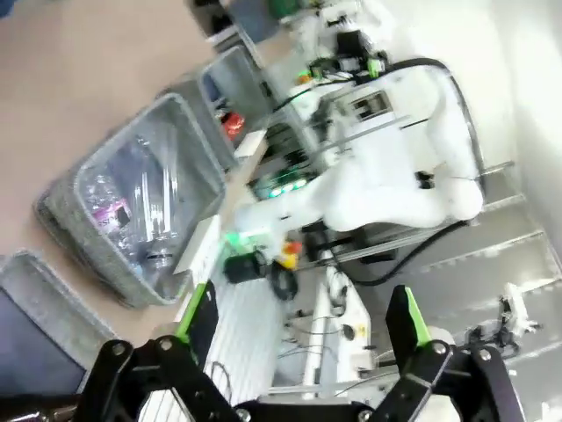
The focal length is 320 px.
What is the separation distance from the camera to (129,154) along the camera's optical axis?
51.2cm

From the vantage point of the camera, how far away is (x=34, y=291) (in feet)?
0.947

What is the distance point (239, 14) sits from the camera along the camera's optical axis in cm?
145.6

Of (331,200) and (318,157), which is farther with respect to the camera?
(318,157)

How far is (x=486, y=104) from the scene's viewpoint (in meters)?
2.501

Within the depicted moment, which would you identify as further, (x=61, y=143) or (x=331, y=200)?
(x=331, y=200)

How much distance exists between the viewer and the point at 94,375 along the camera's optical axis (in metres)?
0.077

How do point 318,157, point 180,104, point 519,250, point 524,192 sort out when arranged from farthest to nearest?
1. point 524,192
2. point 519,250
3. point 318,157
4. point 180,104

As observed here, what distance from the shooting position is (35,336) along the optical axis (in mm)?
287

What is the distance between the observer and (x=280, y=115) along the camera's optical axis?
6.309 feet

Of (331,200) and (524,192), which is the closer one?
(331,200)

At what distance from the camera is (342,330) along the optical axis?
4.012 ft

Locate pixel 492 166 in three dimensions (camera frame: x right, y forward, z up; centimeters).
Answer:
(229.6, 291.3, 53.4)

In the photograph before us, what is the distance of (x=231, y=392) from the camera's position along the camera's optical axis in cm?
75.6

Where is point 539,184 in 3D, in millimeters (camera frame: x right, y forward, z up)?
(2375, 2233, 290)

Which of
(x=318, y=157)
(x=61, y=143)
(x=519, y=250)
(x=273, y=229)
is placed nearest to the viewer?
(x=61, y=143)

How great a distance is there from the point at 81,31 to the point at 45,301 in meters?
0.478

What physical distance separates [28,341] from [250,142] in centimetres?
63.1

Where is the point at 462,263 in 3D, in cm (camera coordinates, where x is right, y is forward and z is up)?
(164.1, 254.9, -43.0)

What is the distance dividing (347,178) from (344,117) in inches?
66.67

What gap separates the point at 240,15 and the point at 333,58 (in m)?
1.232

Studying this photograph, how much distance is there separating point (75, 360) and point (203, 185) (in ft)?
1.290
